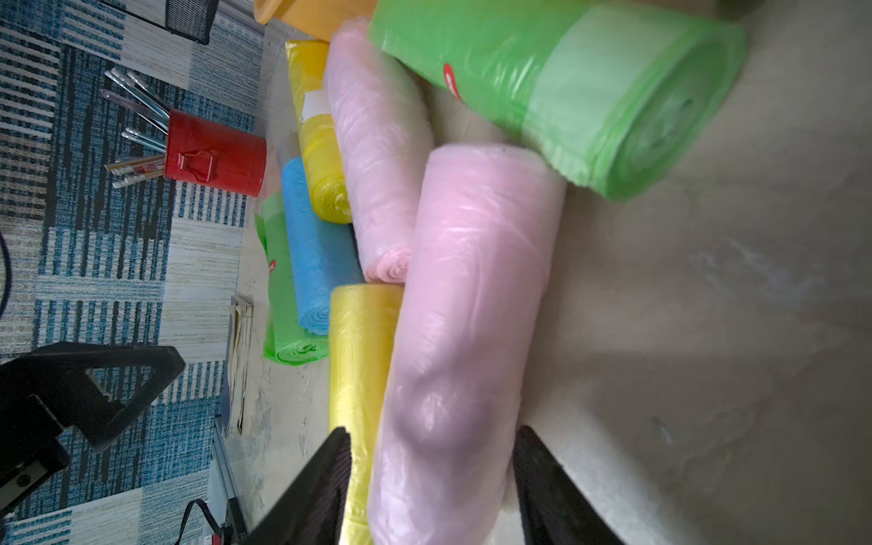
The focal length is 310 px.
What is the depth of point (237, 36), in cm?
58.6
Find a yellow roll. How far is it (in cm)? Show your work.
Position in the image: (307, 53)
Opposite edges: (305, 40), (330, 221)
Span in pixels = sqrt((330 - 305)^2 + (221 - 40)^2) = 183 px
Physical span: about 13.6 cm
Distance from the camera = focal length * physical span / span in pixels = 310 * 13.6 / 183 = 23.0 cm
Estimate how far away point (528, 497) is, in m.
0.082
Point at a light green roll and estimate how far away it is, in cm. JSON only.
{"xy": [604, 80], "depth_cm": 7.5}
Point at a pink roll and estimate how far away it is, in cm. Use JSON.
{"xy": [492, 195], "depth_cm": 9.2}
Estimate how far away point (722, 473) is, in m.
0.082
